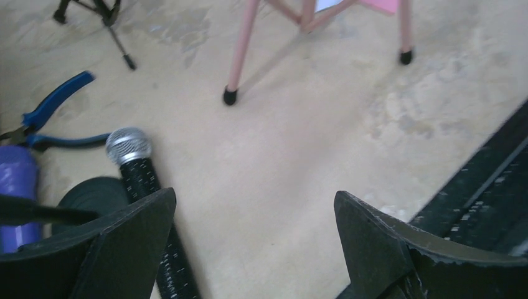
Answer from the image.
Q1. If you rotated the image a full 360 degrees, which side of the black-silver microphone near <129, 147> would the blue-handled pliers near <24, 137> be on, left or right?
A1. left

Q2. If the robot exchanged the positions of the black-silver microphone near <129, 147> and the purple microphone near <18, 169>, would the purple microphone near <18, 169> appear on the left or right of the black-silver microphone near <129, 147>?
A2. right

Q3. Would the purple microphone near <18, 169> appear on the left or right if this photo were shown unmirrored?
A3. left

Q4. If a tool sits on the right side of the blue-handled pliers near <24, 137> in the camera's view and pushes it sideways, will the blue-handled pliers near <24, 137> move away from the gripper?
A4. yes

